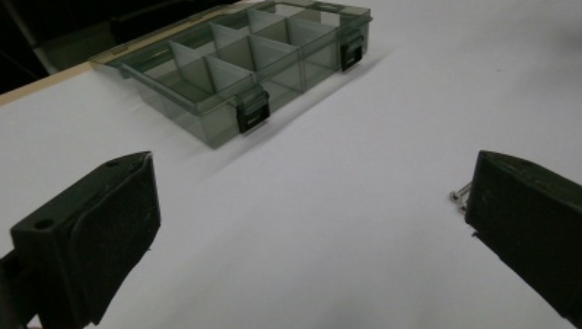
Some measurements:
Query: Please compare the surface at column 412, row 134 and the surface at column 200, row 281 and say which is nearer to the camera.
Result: the surface at column 200, row 281
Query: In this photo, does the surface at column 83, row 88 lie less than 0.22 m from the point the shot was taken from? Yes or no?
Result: no
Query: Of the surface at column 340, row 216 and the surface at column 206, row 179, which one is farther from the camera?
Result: the surface at column 206, row 179
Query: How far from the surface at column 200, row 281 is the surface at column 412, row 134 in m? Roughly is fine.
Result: 0.16 m
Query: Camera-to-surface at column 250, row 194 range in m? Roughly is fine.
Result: 0.19 m
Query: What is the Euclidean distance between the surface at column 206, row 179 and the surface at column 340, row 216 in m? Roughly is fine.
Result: 0.09 m
